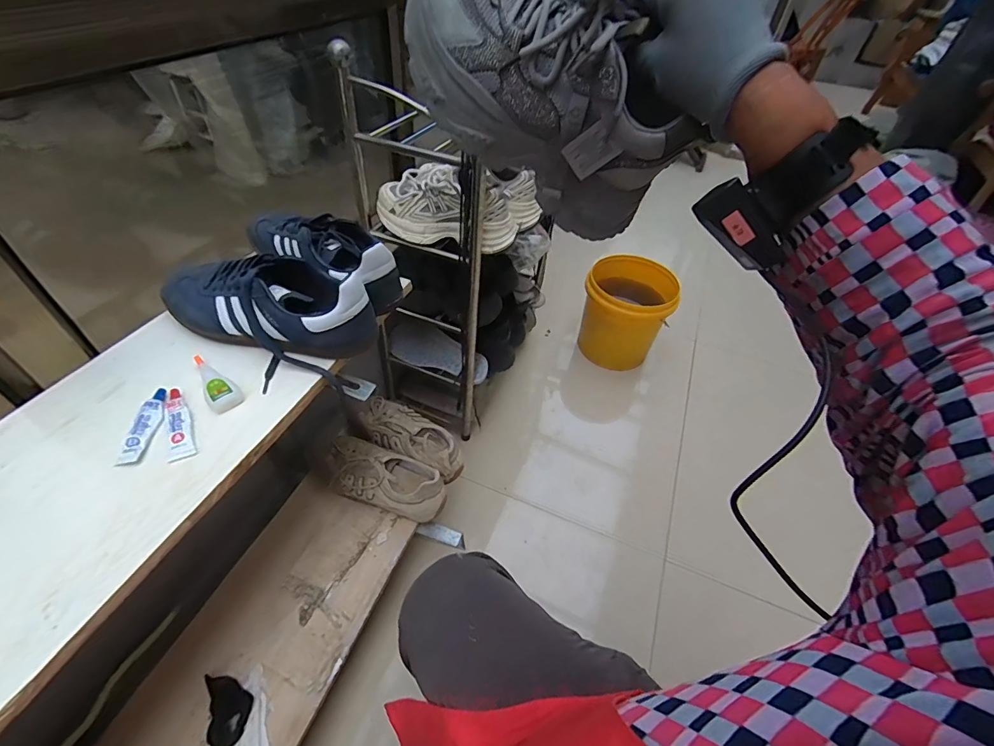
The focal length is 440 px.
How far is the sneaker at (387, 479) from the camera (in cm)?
81.6
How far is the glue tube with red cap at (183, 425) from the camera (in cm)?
45.5
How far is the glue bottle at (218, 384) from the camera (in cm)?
49.3
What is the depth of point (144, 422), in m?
0.443
